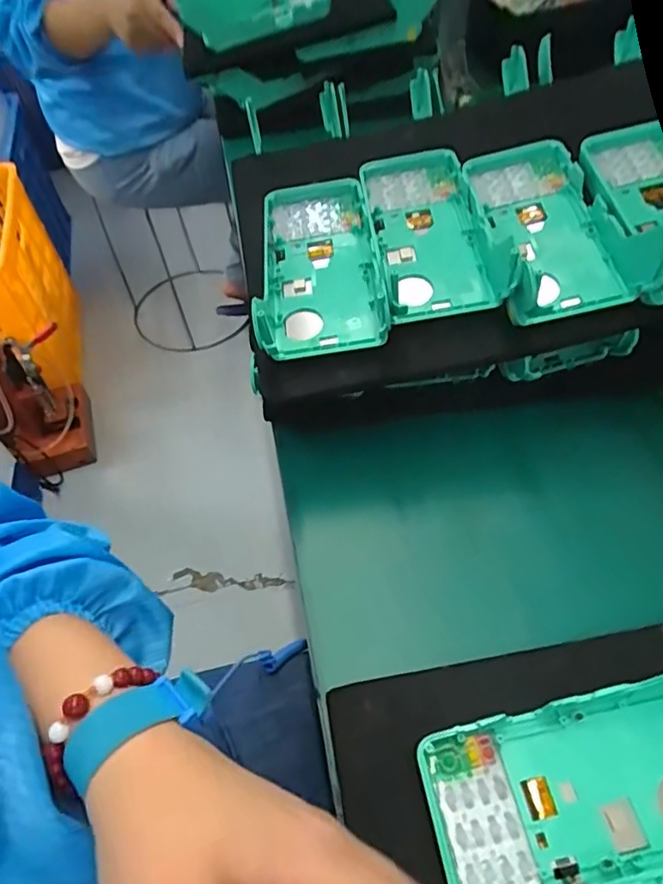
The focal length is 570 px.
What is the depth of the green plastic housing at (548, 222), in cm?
37.5
